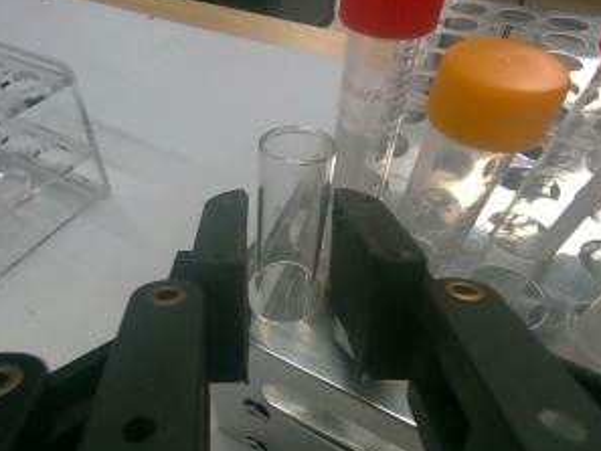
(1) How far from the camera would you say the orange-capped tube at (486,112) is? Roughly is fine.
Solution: approx. 7 cm
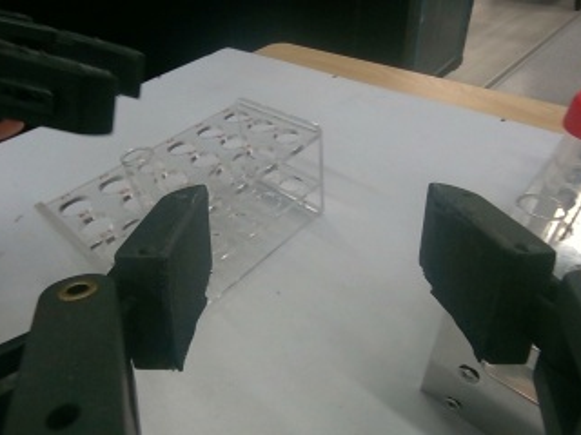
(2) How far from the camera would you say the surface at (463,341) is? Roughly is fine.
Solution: approx. 15 cm
